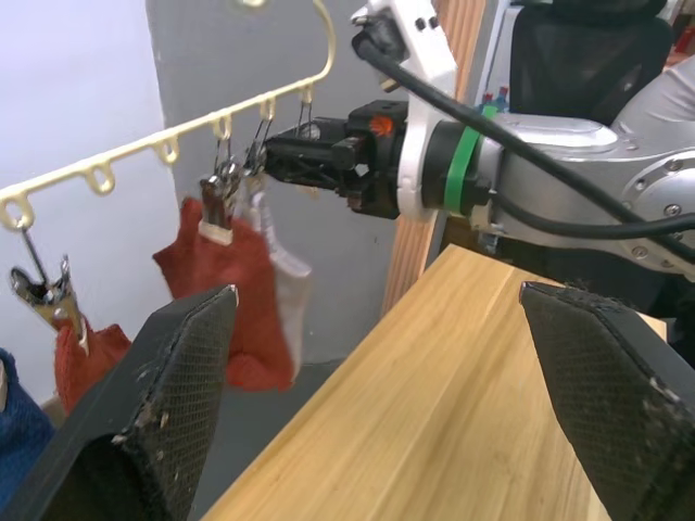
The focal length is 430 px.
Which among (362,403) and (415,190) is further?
(362,403)

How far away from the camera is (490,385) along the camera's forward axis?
410 mm

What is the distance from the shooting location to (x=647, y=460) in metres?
0.06

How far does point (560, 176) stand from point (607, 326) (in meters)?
0.11

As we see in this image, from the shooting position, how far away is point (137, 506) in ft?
0.20

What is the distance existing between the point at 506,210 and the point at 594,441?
0.15m

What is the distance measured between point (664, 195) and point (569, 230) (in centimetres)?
3.9

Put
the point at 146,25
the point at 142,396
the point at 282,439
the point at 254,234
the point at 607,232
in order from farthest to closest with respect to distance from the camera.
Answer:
the point at 146,25 > the point at 282,439 > the point at 254,234 > the point at 607,232 > the point at 142,396

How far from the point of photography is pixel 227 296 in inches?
3.90

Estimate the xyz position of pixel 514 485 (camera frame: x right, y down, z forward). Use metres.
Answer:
(0.135, 0.181, 0.330)

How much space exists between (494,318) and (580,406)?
434 millimetres

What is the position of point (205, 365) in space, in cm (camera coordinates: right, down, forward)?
(-2.6, 2.0, 8.0)

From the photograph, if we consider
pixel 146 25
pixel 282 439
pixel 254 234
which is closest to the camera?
pixel 254 234

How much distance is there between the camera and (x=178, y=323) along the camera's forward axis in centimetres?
7.5

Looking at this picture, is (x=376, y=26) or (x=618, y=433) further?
(x=376, y=26)

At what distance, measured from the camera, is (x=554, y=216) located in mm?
200

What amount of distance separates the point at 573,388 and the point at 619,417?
0.01 meters

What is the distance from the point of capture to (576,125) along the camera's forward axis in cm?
20.0

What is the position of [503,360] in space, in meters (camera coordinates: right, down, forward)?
(0.165, 0.108, 0.437)

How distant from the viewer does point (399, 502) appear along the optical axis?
31.3cm

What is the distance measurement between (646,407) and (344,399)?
0.34m

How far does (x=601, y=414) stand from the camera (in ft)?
0.24

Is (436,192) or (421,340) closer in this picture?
(436,192)
